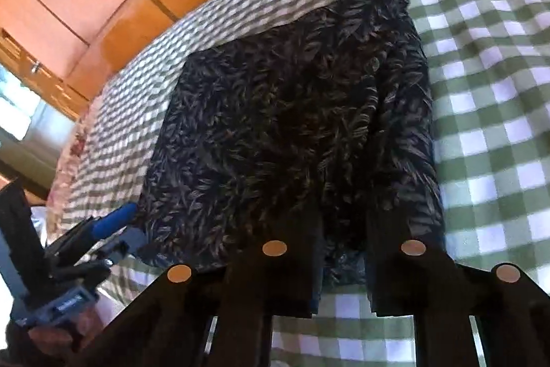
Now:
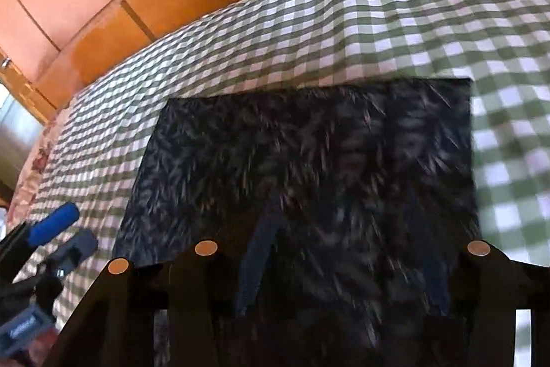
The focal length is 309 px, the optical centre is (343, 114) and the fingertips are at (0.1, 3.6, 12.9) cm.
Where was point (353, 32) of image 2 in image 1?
out of view
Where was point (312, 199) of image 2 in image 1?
[285, 85]
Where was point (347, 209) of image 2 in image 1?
[305, 83]
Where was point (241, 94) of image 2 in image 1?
[247, 37]
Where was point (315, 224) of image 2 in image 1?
[285, 100]
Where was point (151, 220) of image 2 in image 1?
[175, 145]
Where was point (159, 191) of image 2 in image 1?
[181, 122]
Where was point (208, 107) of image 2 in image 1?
[220, 52]
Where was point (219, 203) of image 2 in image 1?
[224, 115]
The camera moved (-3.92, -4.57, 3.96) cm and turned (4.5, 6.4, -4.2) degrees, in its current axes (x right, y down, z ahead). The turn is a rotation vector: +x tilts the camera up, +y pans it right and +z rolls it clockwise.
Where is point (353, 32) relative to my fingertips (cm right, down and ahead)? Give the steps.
In image 1: out of view, so can't triangulate
Depth ≈ 29.4 cm
Right of the camera ≈ 1.0 cm
Down from the camera ≈ -8.0 cm
Offset = (right, down, depth) - fingertips = (1.0, -8.0, 29.4) - (0.1, 3.6, 12.9) = (0.9, -11.6, 16.5) cm
Would closing now pinch that exact spot? no
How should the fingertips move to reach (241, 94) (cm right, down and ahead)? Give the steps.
In image 1: (247, 37)
Lens distortion: too large to triangulate
Depth ≈ 23.2 cm
Right of the camera ≈ -8.0 cm
Down from the camera ≈ -1.5 cm
Offset = (right, down, depth) - fingertips = (-8.0, -1.5, 23.2) - (0.1, 3.6, 12.9) = (-8.1, -5.1, 10.3) cm
Would closing now pinch that exact spot? no
